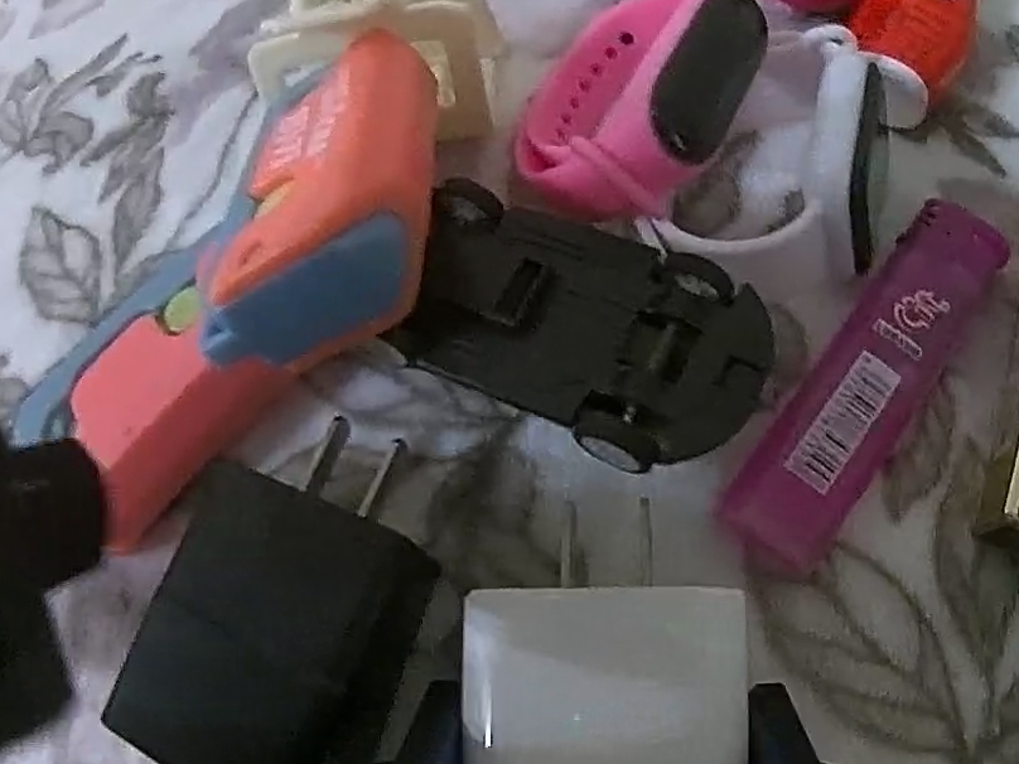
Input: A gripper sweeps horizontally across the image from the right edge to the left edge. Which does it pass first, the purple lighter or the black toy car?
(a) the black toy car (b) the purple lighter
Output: (b)
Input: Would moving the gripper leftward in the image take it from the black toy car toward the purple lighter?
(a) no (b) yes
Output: (a)
